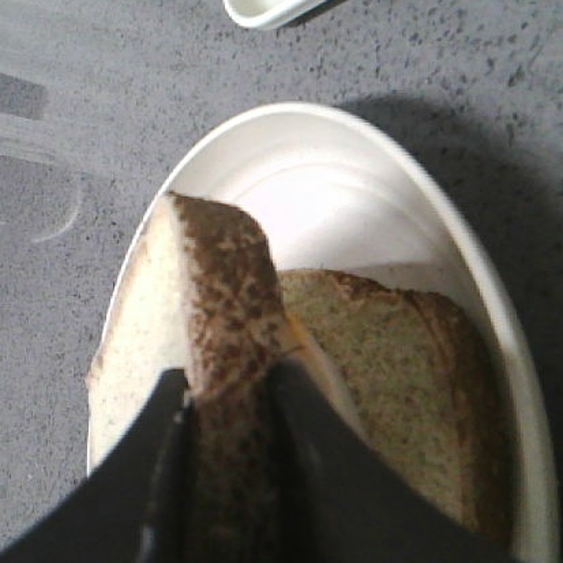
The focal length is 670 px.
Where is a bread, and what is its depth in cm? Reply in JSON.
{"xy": [412, 361], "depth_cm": 13.2}
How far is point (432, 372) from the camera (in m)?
0.13
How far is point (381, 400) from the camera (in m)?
0.14
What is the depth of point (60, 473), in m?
0.33
